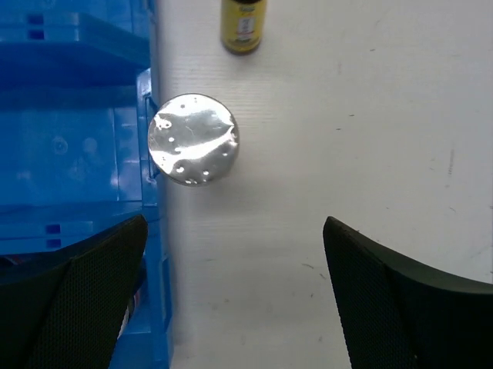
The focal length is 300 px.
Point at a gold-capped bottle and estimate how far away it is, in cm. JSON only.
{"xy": [243, 15], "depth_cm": 24.6}
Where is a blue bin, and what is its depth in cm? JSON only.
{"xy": [79, 172], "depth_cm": 32.5}
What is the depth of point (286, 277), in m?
0.351
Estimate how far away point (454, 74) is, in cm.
34.6
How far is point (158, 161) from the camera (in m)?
0.184
